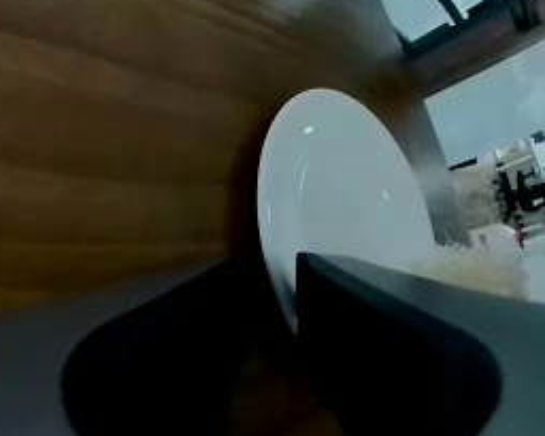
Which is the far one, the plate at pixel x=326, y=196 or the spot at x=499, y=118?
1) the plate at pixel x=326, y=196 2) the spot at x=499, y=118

2

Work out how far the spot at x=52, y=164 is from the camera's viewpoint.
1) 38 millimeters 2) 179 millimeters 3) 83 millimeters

3

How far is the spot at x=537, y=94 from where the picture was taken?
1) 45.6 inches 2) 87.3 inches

2

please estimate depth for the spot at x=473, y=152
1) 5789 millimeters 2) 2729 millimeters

2

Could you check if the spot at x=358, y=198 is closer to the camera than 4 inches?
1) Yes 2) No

2

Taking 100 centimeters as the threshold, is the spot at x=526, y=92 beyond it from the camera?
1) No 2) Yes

2

